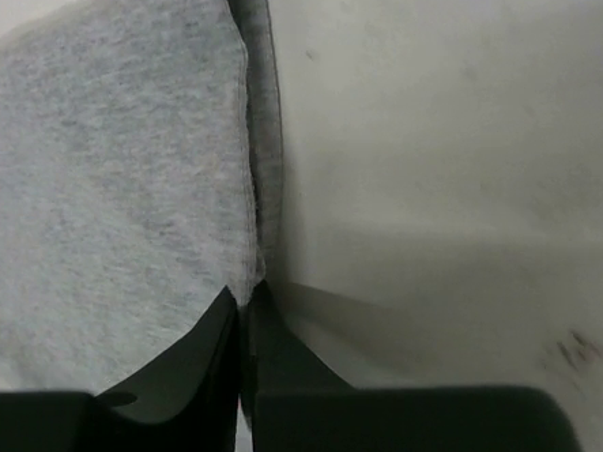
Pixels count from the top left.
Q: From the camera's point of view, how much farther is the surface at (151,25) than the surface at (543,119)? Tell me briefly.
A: Around 2.1 in, I think.
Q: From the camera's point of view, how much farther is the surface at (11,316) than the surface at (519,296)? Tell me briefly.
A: Around 7.3 in, I think.
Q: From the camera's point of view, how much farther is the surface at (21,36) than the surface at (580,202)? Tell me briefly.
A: Around 4.6 in, I think.
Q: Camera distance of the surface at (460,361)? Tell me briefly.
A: The depth is 4.4 in.
